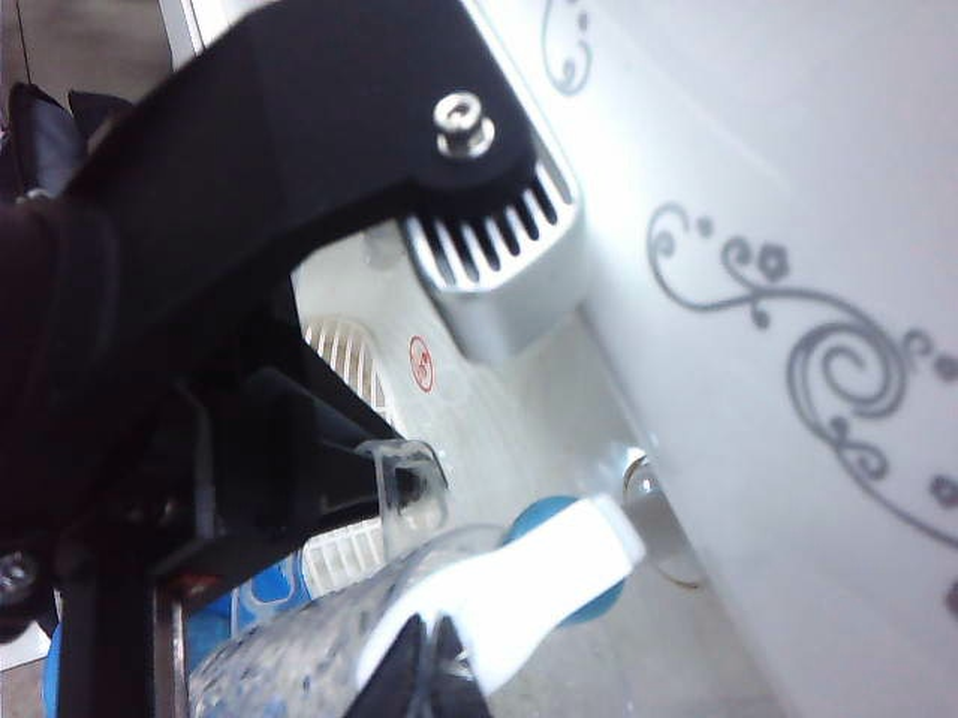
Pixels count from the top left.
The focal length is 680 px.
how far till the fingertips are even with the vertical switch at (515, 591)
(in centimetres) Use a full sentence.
The remaining forward travel before the fingers are even with the vertical switch at (515, 591) is 1.0 centimeters.
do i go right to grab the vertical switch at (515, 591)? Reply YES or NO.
YES
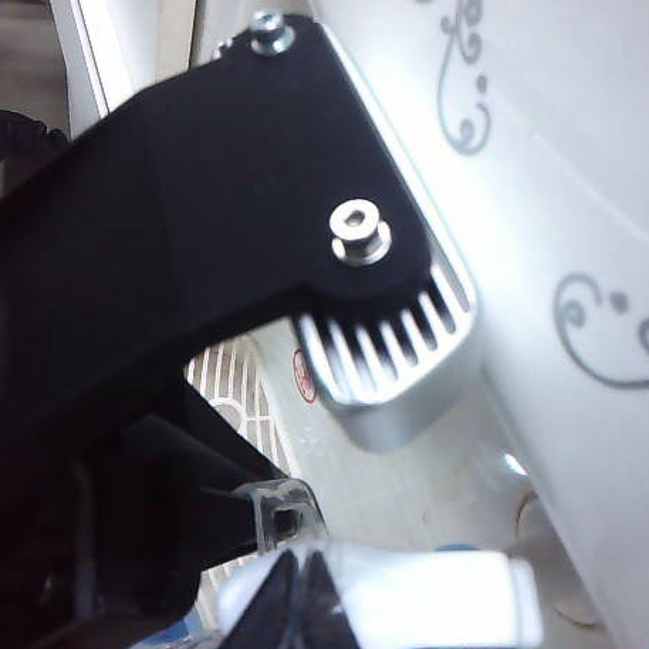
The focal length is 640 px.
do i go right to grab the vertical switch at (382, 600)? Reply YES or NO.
YES
